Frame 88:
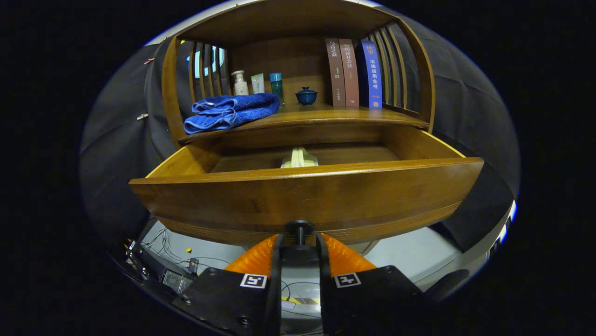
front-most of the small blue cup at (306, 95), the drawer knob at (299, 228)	the drawer knob
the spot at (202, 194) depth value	12cm
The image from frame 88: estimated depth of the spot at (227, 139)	40cm
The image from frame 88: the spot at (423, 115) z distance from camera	21cm
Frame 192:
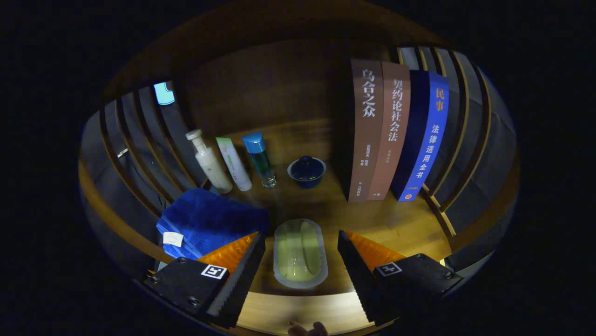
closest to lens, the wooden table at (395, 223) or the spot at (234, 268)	the spot at (234, 268)
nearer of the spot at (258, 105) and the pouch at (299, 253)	the pouch at (299, 253)
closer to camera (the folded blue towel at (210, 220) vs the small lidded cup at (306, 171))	the folded blue towel
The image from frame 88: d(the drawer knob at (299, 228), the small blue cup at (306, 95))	41cm
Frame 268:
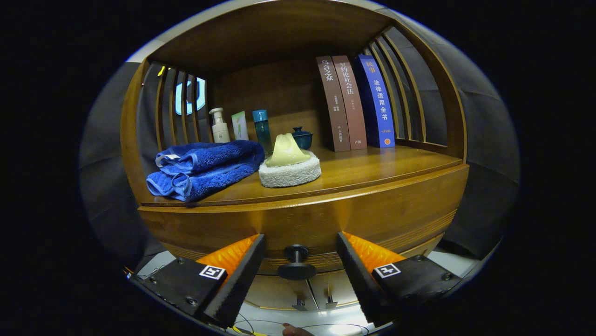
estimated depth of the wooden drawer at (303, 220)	13cm
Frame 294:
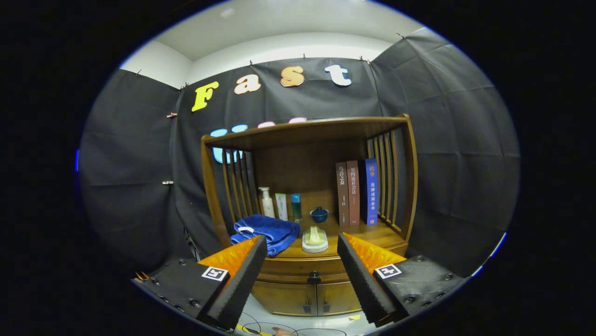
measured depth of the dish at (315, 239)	38cm
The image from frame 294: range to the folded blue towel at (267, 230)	42cm
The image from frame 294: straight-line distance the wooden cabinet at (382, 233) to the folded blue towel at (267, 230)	36cm
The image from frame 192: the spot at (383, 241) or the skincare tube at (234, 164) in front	the spot at (383, 241)
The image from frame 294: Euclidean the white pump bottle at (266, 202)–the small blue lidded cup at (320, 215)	22cm
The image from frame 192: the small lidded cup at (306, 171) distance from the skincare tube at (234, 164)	15cm
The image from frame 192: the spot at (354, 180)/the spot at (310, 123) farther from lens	the spot at (310, 123)
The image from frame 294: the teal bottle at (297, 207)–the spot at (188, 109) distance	140cm
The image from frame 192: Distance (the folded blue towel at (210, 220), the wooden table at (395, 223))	31cm
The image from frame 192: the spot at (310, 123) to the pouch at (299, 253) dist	30cm
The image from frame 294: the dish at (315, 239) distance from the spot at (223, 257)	34cm
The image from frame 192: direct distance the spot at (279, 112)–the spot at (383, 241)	35cm
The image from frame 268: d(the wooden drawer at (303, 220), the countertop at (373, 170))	11cm
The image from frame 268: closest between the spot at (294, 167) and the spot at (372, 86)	the spot at (294, 167)
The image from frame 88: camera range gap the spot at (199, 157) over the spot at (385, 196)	18cm
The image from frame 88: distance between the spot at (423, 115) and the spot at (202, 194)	39cm
